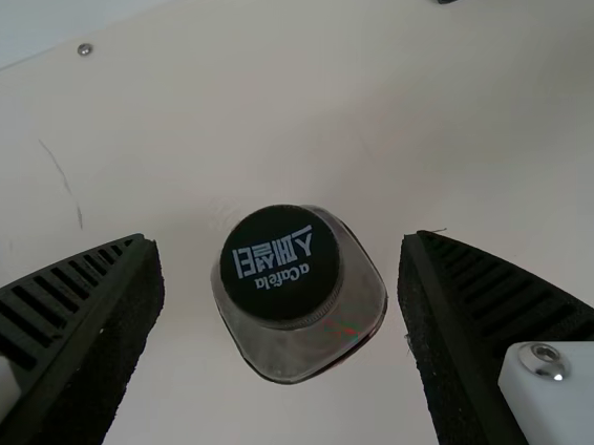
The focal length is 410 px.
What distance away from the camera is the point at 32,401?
67 mm

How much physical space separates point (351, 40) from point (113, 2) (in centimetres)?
22.6

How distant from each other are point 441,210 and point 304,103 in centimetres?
14.2

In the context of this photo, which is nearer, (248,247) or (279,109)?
(248,247)

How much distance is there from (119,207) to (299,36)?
0.711 feet

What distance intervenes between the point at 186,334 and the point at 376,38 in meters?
0.291

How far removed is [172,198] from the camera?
32.7cm

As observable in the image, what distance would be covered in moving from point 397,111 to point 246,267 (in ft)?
0.805

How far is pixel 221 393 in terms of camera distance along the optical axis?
0.277 metres

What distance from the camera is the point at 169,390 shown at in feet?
0.922

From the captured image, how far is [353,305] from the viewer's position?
0.483ft

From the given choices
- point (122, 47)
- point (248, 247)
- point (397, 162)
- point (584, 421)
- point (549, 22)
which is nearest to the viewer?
point (584, 421)

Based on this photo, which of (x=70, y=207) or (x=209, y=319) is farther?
(x=70, y=207)

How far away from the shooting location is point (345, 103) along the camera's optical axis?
338 millimetres

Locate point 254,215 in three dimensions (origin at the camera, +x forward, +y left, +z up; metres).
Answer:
(0.136, 0.014, 0.002)

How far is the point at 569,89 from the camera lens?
0.318m

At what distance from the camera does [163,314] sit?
0.297 metres

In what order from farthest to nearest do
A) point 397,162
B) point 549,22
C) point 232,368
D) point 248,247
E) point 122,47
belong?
point 122,47 → point 549,22 → point 397,162 → point 232,368 → point 248,247

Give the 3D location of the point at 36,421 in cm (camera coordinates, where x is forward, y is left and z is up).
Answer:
(6.4, 4.0, -3.0)

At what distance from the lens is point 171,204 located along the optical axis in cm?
32.6

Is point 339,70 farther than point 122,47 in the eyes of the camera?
No

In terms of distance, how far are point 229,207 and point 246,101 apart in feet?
0.319

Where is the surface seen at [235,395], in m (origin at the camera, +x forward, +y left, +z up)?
(0.275, 0.041, -0.114)
